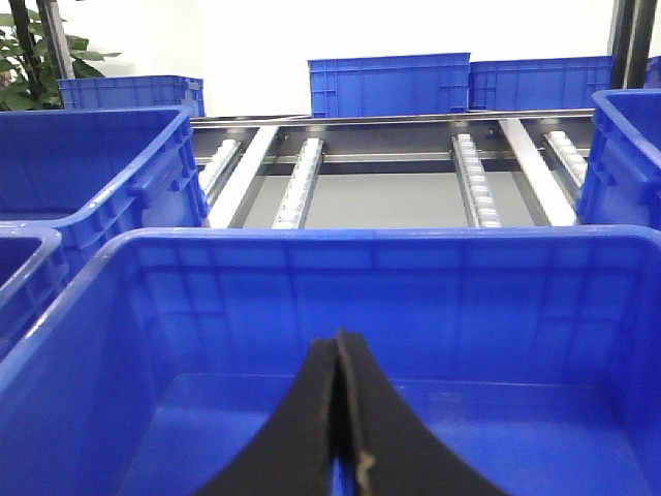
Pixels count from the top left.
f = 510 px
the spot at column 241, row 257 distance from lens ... 16.4 in
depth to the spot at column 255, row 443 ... 2.9 in
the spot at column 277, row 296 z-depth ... 17.0 in
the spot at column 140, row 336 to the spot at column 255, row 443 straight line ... 15.7 in
